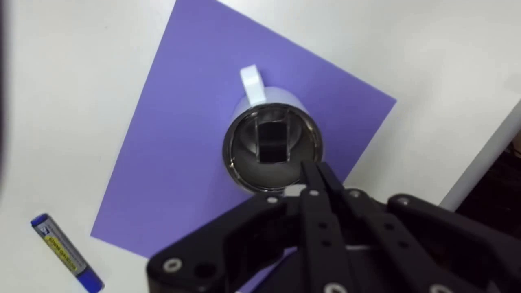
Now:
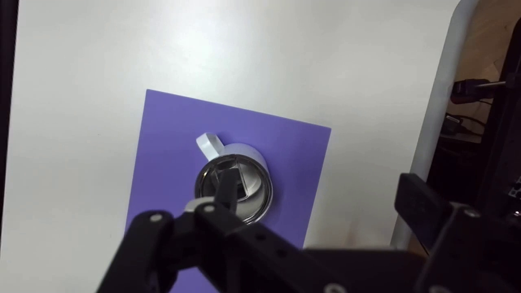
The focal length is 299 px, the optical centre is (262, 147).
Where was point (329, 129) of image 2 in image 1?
[394, 100]
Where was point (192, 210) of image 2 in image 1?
on the gripper
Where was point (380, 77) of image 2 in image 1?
[480, 53]
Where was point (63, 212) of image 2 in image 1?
[48, 111]
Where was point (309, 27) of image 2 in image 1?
out of view
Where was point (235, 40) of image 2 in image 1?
out of view
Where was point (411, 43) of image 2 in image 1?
out of view
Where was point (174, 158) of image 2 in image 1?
[197, 84]
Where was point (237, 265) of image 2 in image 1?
on the gripper
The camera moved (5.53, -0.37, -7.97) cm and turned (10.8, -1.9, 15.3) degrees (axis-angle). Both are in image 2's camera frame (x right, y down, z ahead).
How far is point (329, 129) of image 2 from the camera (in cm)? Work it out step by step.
Same point in image 1: (394, 100)
Lens distortion: small
Without the rotation = (394, 100) rotated by (-10.8, 1.9, -15.3) degrees = (393, 122)
Parallax in x = 393 − 329 = 64 px
Pixels from centre = 393 − 262 = 131 px
Depth = (focal length × move right − pixels from centre × move ahead) / parallax = (299 × 5.53 − 131 × (-7.97)) / 64 = (1653.47 − (-1044.07)) / 64 = 2697.54 / 64 = 42.1 cm
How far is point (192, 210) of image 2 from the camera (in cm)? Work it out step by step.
Same point in image 1: it moves with the camera, so can't triangulate
Depth ≈ 12.3 cm
